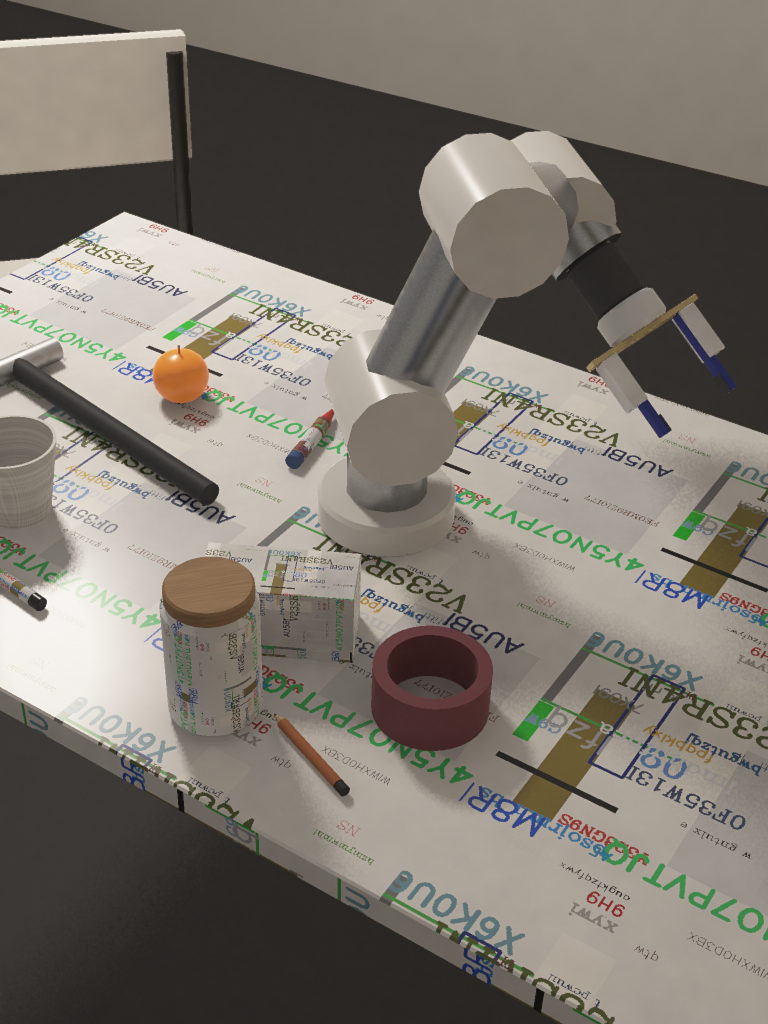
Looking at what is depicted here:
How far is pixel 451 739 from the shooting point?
1184 mm

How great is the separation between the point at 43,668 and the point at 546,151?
0.70 metres

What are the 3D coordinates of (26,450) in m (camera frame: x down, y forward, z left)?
(-0.061, 1.429, 0.352)

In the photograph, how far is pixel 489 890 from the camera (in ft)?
3.54

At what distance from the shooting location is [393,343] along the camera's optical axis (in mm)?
1295

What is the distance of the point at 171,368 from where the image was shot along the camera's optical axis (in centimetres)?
154.9

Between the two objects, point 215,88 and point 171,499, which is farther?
point 215,88

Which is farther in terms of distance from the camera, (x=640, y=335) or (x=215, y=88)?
(x=215, y=88)

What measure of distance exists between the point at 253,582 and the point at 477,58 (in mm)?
3402

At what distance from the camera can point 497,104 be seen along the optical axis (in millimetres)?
4277

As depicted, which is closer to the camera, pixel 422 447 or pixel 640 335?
pixel 422 447

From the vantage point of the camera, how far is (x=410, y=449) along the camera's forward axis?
1322 millimetres

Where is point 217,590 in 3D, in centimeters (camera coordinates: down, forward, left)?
(6.1, 113.3, 13.0)

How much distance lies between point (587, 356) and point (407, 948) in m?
1.63

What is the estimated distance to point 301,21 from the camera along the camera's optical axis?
4466 millimetres

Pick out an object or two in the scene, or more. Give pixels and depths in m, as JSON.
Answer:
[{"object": "hammer", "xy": [100, 420], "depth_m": 1.513}, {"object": "jar", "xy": [212, 645], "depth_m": 1.126}]

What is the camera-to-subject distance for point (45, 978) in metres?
1.94

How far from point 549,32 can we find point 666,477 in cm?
289.4
